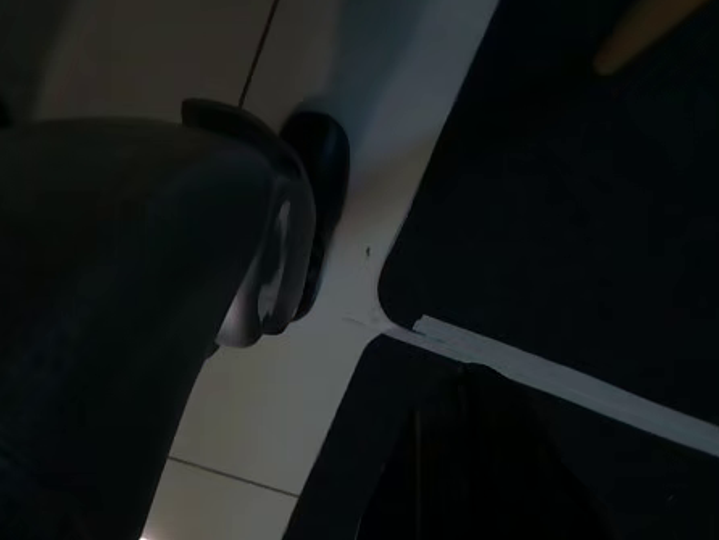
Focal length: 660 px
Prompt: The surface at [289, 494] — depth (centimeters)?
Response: Approx. 70.0 centimeters

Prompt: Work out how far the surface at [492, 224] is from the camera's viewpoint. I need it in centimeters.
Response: Approx. 62.1 centimeters

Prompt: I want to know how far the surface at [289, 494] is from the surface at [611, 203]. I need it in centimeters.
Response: Approx. 44.9 centimeters

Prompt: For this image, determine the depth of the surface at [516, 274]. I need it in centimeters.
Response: Approx. 63.6 centimeters

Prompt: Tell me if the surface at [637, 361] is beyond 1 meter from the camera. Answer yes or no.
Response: No

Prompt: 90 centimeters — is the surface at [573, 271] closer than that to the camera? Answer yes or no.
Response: Yes

